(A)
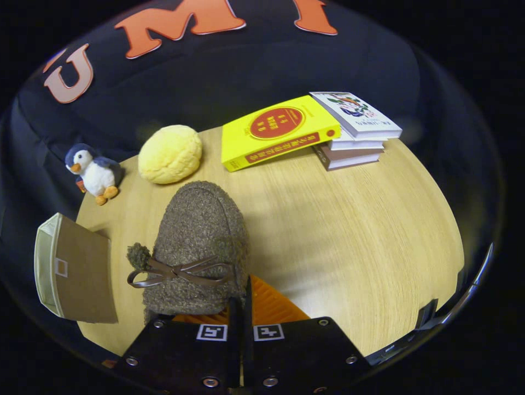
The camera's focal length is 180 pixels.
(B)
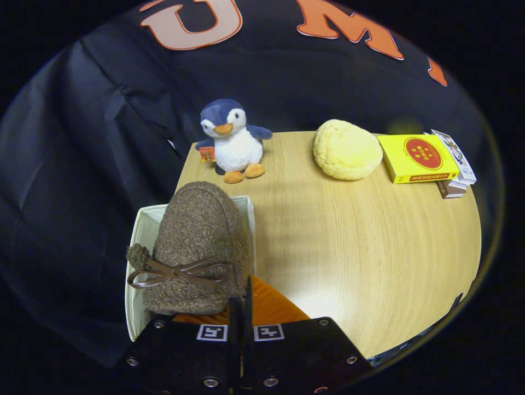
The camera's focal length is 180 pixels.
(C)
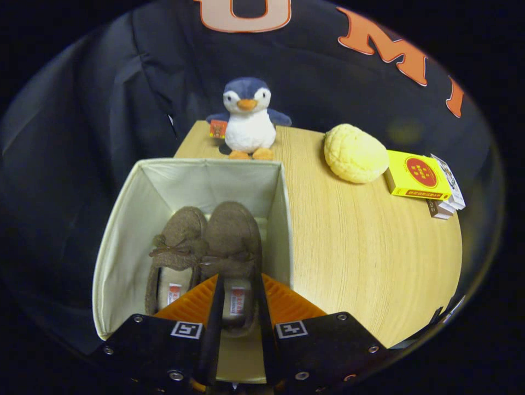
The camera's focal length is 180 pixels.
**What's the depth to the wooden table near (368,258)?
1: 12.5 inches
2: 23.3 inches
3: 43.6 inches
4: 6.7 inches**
1

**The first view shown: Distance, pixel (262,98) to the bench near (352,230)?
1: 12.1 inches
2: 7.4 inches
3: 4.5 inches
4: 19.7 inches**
4

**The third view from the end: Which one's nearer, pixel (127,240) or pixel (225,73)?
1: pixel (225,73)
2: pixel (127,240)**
2

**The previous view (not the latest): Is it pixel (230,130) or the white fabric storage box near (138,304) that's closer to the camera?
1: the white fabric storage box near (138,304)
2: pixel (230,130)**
1

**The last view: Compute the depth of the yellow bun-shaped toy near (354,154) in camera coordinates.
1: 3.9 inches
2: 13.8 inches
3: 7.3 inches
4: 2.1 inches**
2

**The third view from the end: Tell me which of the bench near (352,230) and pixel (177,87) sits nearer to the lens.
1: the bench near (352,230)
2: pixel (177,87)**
1

